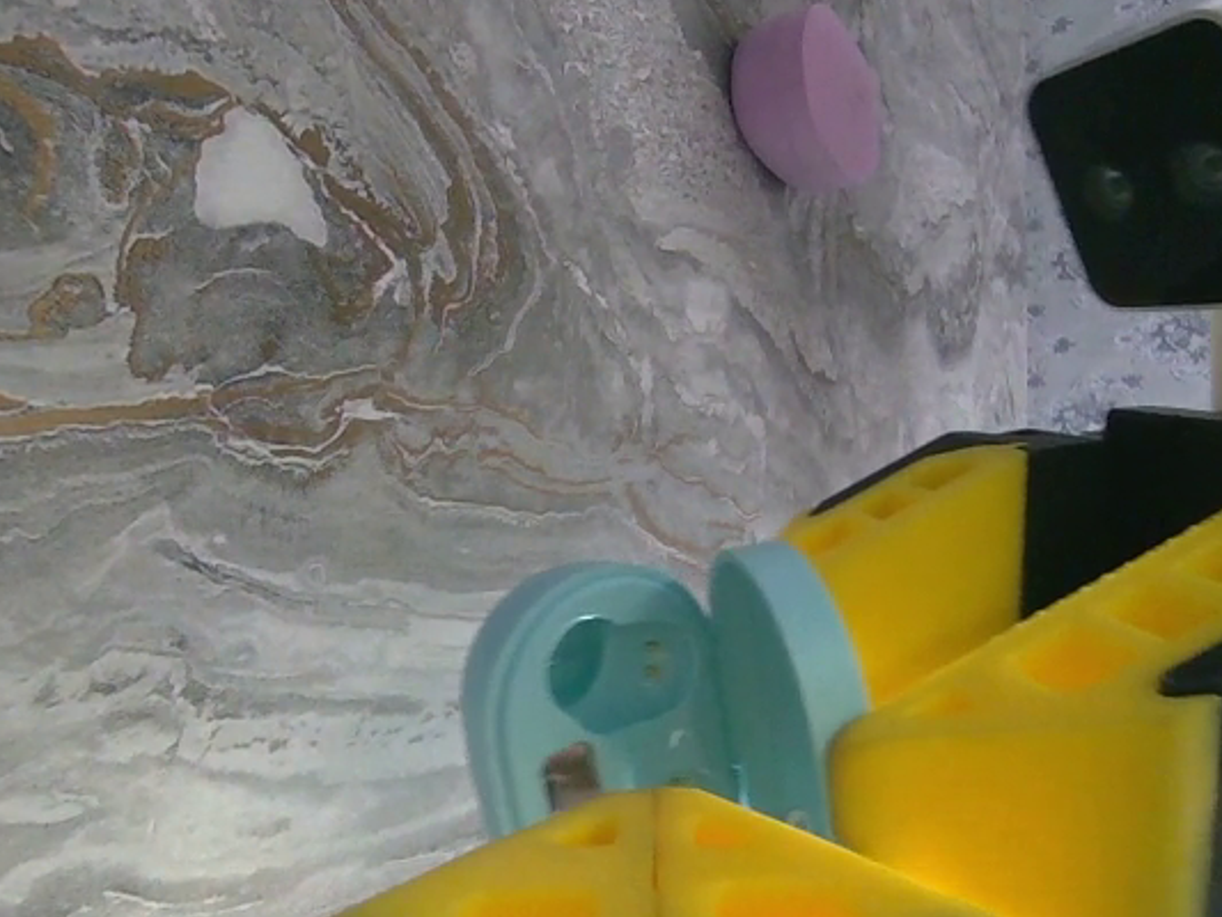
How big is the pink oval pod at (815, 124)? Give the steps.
Real span ≈ 5.0 cm
Edges: (779, 16), (837, 188)
Apparent span = √((837 - 779)² + (188 - 16)²) = 182 px
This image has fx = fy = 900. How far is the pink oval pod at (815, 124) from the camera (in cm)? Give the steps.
Depth = focal length × real span / apparent span = 900 × 5.0 / 182 = 24.7 cm
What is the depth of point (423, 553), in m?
0.157
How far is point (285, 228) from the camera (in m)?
0.133
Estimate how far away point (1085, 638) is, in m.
0.102
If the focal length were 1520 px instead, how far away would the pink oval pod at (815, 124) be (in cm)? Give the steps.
Depth = focal length × real span / apparent span = 1520 × 5.0 / 182 = 41.8 cm
